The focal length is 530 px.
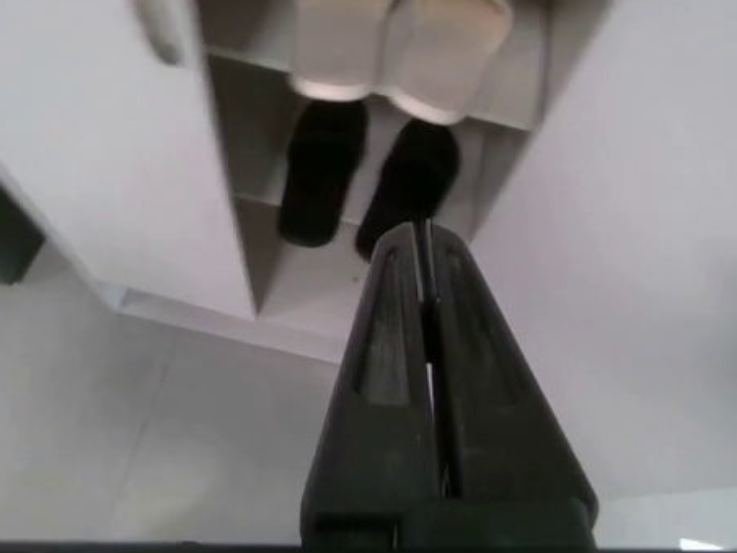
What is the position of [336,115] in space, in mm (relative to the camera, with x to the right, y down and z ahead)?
(-40, -203, 668)

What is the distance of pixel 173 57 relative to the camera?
0.425m

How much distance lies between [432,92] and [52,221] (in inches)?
22.58

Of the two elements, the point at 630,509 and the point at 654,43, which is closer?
the point at 654,43

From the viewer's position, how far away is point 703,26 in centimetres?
27.3

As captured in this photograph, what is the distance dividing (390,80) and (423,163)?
18.6cm

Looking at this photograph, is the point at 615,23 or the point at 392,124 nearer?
the point at 615,23

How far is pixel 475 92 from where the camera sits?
44.7cm

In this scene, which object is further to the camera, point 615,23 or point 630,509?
point 630,509

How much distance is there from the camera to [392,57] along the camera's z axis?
1.583 feet

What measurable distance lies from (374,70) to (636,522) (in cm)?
82.1

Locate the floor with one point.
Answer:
(26, 434)

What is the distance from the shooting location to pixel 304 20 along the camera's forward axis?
0.481 m

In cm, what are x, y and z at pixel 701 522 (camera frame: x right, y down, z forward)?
(55.6, 41.1, 87.4)

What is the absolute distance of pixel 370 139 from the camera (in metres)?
0.705

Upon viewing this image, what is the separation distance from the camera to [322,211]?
654mm

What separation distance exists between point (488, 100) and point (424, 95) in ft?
0.193

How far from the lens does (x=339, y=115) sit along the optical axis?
66.8 centimetres
